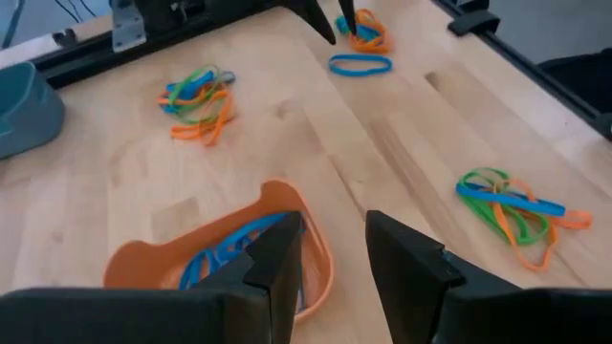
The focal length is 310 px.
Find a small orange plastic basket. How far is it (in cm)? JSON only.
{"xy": [145, 267], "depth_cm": 24.7}
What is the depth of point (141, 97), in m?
0.41
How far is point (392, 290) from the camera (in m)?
0.09
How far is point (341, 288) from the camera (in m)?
0.24
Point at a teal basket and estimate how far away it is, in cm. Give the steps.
Position in the image: (32, 109)
Opposite edges: (32, 64), (32, 147)
Size in the image = 147 - 64 = 83 px
True size: about 10.4 cm
Distance = focal length * true size / size in the image = 310 * 10.4 / 83 = 38.8 cm
